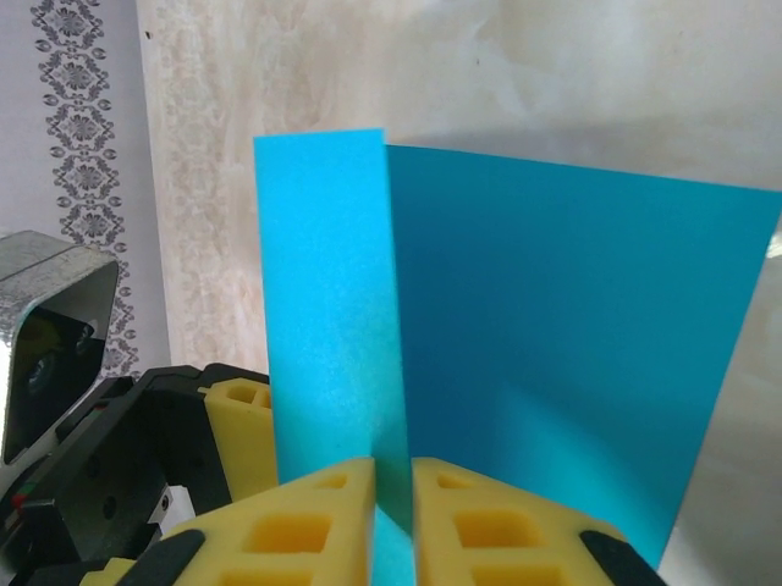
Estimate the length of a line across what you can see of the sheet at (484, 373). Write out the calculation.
Physical size ≈ 8.4 cm
Endpoints: (269, 340), (712, 409)
Apparent size = √((712 − 269)² + (409 − 340)²) = 448 px
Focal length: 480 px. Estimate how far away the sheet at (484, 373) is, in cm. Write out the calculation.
Depth = focal length × physical size ÷ apparent size = 480 × 8.4 ÷ 448 = 9.0 cm
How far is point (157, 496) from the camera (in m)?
0.164
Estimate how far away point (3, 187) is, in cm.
55.5
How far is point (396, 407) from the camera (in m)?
0.092
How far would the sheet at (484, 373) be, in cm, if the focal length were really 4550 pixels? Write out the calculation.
Depth = focal length × physical size ÷ apparent size = 4550 × 8.4 ÷ 448 = 85.3 cm
